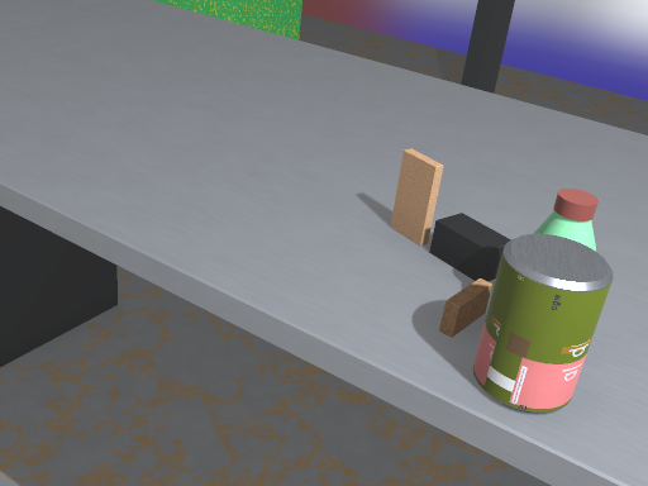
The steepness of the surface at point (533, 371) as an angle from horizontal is 90 deg.
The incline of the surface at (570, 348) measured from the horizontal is 90 deg.
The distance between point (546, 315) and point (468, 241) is 200 millimetres.
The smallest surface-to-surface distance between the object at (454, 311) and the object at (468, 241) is 43 millimetres.
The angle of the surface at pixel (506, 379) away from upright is 0 deg.
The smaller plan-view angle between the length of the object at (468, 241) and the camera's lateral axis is 52 deg.
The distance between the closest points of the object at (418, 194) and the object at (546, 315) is 173 millimetres.
